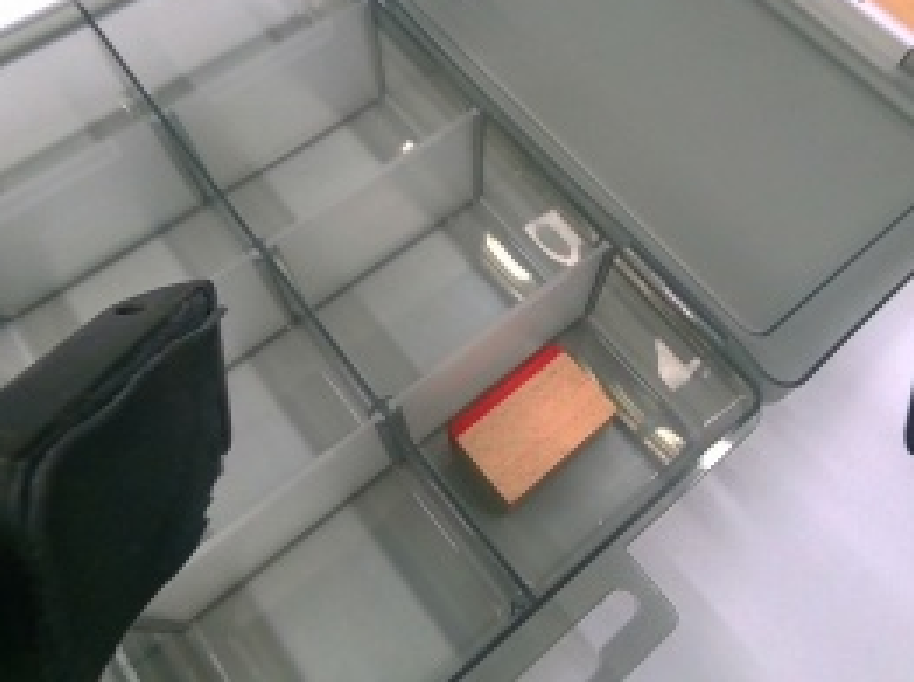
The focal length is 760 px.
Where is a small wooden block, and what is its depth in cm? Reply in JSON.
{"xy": [534, 417], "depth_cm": 18.3}
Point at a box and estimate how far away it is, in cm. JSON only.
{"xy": [499, 117], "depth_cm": 19.8}
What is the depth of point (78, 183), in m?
0.187
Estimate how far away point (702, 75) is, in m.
0.245
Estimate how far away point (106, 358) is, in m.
0.070
